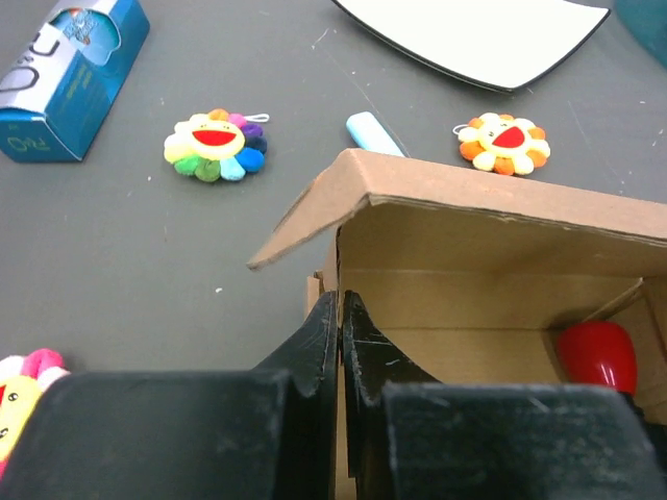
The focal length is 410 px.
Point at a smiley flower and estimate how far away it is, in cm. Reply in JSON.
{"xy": [212, 146], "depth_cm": 28.1}
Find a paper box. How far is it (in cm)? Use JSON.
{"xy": [471, 265], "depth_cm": 18.5}
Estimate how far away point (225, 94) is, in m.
0.344
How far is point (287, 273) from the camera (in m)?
0.253
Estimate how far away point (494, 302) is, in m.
0.216
